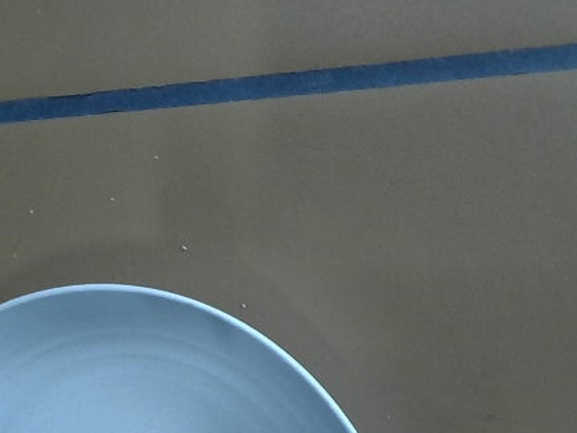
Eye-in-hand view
Depth reading at the surface at (x=213, y=242)? Use a full sentence. -> The surface at (x=213, y=242) has a depth from the camera of 10.2 in.
What's the range from the camera to the surface at (x=527, y=61)? Use a full sentence. -> The picture puts the surface at (x=527, y=61) at a depth of 9.5 in.
Find the depth of the surface at (x=184, y=127). Use a full sentence. -> Relative to the camera, the surface at (x=184, y=127) sits at a depth of 10.3 in.
camera to the surface at (x=425, y=37) distance pls
Use a full sentence. -> From the lens, the surface at (x=425, y=37) is about 9.7 in away.
The surface at (x=380, y=107) closer than 8 in to the lens? (Y/N) -> N.
Please verify whether the lens is less than 5 in from the surface at (x=535, y=197). (Y/N) -> N.
